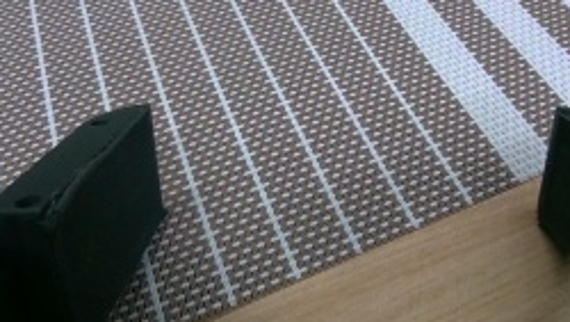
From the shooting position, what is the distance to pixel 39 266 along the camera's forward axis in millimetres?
65

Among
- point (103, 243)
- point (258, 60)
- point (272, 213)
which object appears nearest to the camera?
point (103, 243)

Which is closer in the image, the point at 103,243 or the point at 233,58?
the point at 103,243

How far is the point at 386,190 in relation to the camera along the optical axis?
0.102 meters

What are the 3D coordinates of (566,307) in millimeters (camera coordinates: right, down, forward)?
(51, 27, 89)

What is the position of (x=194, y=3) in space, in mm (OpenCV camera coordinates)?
(-24, -43, 134)

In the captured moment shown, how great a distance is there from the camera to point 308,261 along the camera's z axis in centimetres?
9.6

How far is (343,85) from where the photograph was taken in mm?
117

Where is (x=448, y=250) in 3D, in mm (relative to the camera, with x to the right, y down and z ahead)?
(32, 17, 95)

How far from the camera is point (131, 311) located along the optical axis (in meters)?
0.093

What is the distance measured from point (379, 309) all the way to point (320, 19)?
0.246ft

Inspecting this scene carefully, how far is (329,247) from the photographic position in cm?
9.7

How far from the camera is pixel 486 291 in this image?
0.299 feet

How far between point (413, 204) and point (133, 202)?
2.13 inches

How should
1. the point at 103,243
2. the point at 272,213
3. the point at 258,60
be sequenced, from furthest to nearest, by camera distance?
the point at 258,60 > the point at 272,213 > the point at 103,243

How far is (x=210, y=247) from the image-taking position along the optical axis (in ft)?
0.322

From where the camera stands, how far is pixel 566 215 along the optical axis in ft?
0.271

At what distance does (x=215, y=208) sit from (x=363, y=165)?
32mm

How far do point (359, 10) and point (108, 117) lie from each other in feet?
0.244

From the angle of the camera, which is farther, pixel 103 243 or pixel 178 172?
pixel 178 172

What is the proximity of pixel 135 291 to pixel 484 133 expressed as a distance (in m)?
0.079

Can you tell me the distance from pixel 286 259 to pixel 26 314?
4.4 cm

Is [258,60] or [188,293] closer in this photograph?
[188,293]
